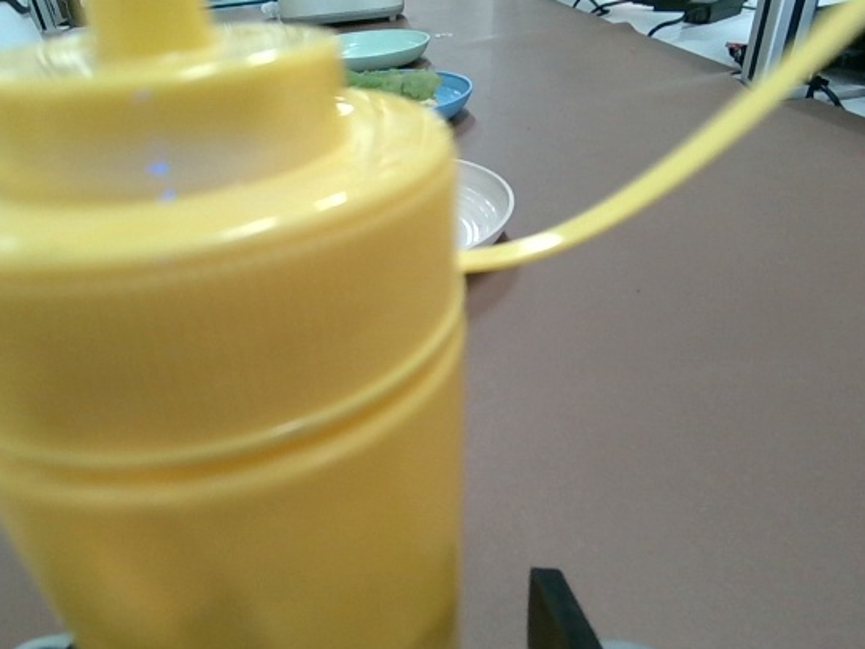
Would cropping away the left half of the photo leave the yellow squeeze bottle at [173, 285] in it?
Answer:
no
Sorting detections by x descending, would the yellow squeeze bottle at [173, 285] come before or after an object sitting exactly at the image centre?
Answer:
after
